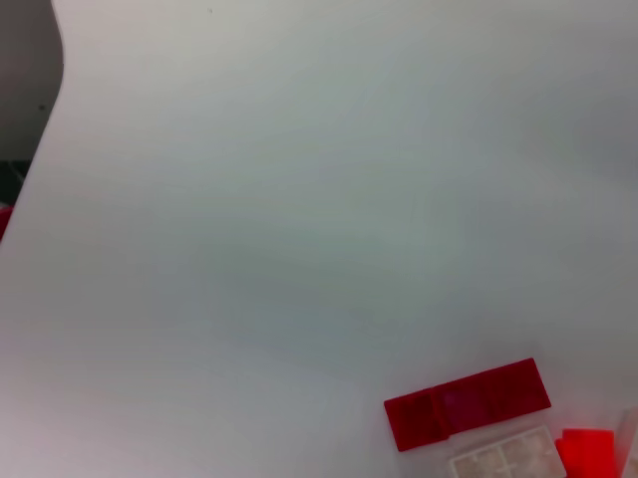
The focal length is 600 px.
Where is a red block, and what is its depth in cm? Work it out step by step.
Position in the image: (467, 402)
Opposite edges: (391, 427), (543, 382)
Apparent span = √((543 − 391)² + (427 − 382)²) = 159 px
Physical span ≈ 5.0 cm
Distance from the camera = focal length × physical span ÷ apparent span = 600 × 5.0 ÷ 159 = 18.9 cm
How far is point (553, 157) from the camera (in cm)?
21.9
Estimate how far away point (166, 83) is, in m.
0.23
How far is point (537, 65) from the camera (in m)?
0.23
